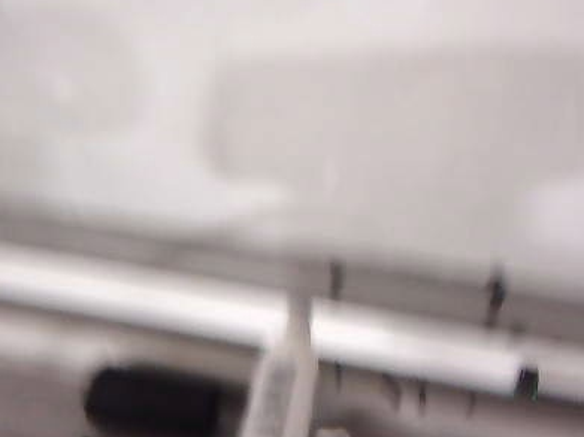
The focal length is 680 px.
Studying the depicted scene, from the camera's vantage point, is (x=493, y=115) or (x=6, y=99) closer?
(x=493, y=115)

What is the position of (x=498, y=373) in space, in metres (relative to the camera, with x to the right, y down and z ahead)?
(0.052, 0.039, 0.176)

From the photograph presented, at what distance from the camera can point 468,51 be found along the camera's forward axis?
0.133 meters

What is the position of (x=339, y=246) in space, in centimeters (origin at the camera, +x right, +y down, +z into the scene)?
(1.2, 0.7, 17.3)

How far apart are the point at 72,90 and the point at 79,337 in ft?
0.246

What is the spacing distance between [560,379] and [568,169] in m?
0.059

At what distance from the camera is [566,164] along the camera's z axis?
145 millimetres

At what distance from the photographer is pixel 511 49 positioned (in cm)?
13.1

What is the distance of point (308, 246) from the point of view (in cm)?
17.5

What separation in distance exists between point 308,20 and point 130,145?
0.188ft

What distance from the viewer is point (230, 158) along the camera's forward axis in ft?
0.533

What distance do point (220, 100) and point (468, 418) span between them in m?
0.102

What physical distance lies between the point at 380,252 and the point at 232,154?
0.146 ft

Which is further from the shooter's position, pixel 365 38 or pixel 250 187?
pixel 250 187

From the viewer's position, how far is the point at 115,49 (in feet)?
0.490

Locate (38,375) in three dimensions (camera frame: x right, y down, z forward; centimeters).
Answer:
(-7.1, 4.4, 18.9)

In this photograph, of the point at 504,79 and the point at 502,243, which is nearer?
the point at 504,79

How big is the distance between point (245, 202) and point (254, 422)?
5.3 cm

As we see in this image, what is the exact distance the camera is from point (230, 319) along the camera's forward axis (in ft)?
0.613

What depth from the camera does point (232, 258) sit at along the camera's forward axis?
18.1 centimetres

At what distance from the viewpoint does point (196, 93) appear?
15.2 cm
